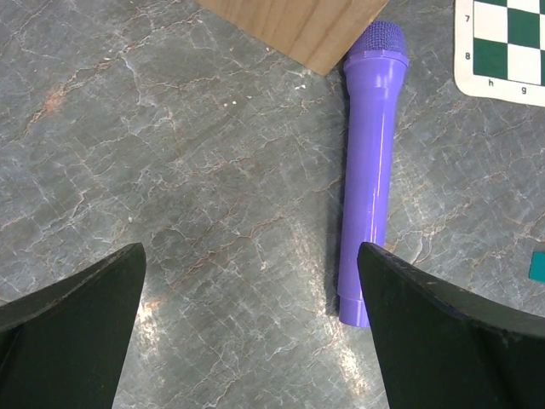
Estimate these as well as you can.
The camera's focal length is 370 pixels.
### Find the distance between the surface at 439,234 and the camera.
32.5 centimeters

### distance camera the surface at 208,383
26.9 centimeters

### What's the range from the camera to the surface at 153,266?
26.9 centimeters

